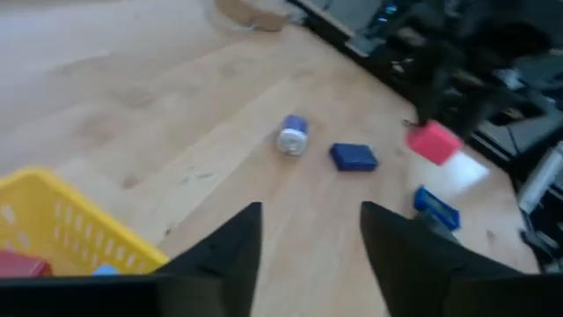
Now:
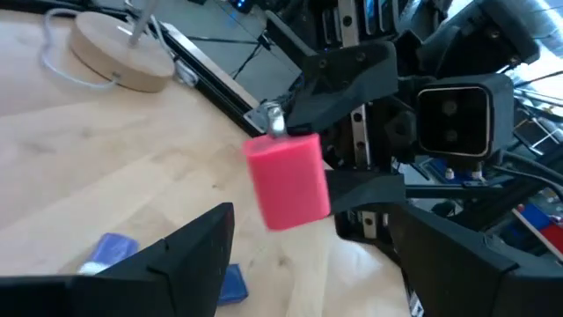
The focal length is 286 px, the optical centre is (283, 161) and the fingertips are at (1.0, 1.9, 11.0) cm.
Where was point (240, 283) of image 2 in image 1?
[371, 157]
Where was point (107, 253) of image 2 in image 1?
[293, 124]
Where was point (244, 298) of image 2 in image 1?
[375, 167]
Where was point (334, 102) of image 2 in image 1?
out of view
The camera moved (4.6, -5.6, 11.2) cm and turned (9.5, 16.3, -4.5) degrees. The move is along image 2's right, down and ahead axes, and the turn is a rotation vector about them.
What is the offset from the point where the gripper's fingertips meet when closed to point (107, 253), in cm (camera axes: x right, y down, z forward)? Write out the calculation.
In image 1: (293, 124)
Lens distortion: small
With the camera's turn undone = (293, 124) rotated by (-9.5, -16.3, 4.5) degrees = (211, 169)
Disparity in x = 211 - 107 = 104 px
Pixels from centre = 211 - 283 = -72 px
Depth = (focal length · move right - pixels from centre · move ahead) / disparity = (286 · 4.6 - (-72) · 11.2) / 104 = (1315.6 - (-806.4)) / 104 = 2122 / 104 = 20.4 cm
Right of the camera ≈ -12.7 cm
Down from the camera ≈ 6.7 cm
Offset = (right, down, depth) - fingertips = (-12.7, 6.7, 20.4) - (1.0, 1.9, 11.0) = (-13.7, 4.8, 9.4) cm
Between the fingers? no
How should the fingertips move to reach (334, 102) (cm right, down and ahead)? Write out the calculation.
In image 1: out of view, so can't triangulate
Estimated depth ≈ 14.3 cm
Right of the camera = (x - centre x) · depth / focal length = (334 - 283) · 14.3 / 286 = 2.6 cm
Down from the camera = (y - centre y) · depth / focal length = (102 - 161) · 14.3 / 286 = -3.0 cm
Offset = (right, down, depth) - fingertips = (2.6, -3.0, 14.3) - (1.0, 1.9, 11.0) = (1.6, -4.9, 3.3) cm
Between the fingers? no
